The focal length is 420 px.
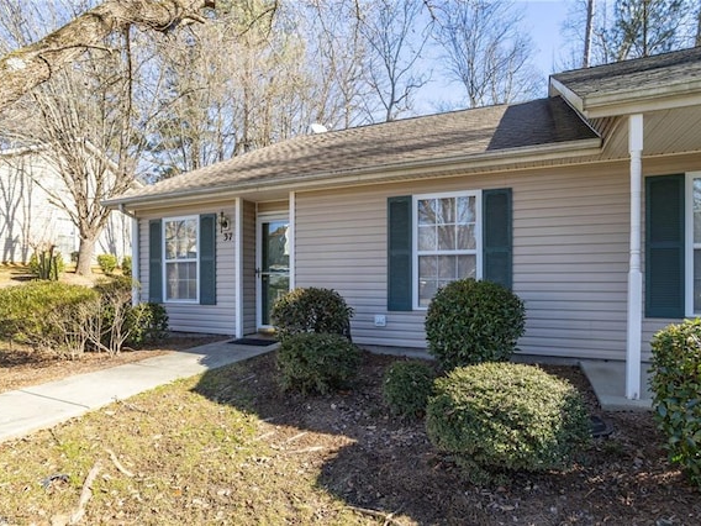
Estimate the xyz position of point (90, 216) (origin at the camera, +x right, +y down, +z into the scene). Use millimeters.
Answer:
(-7976, -1423, 13145)

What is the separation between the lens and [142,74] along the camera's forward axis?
1217 centimetres

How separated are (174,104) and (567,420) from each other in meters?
14.4

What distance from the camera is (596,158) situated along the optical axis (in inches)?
193

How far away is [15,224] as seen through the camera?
1565 cm

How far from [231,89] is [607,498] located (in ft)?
53.0

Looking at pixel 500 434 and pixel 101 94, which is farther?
pixel 101 94

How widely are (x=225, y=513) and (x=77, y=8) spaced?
1086 cm

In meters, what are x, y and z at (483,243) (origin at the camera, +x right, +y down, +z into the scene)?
(1.73, -0.25, 5.50)

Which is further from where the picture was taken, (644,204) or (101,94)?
(101,94)

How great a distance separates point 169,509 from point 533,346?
174 inches

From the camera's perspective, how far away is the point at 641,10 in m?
11.8

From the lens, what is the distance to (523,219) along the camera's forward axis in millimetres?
5350

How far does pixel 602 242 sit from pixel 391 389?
326 centimetres

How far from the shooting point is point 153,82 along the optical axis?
42.3 ft

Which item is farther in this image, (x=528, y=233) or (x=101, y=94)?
(x=101, y=94)

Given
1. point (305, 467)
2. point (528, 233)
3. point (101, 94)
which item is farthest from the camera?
point (101, 94)

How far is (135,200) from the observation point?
302 inches

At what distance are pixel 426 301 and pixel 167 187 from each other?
533 cm

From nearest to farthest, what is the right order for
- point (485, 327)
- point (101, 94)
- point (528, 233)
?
point (485, 327), point (528, 233), point (101, 94)

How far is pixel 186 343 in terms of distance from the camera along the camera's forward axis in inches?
274

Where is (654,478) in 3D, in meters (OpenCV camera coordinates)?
(1.85, 1.31, 2.55)

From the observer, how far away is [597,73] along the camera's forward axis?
6.49m
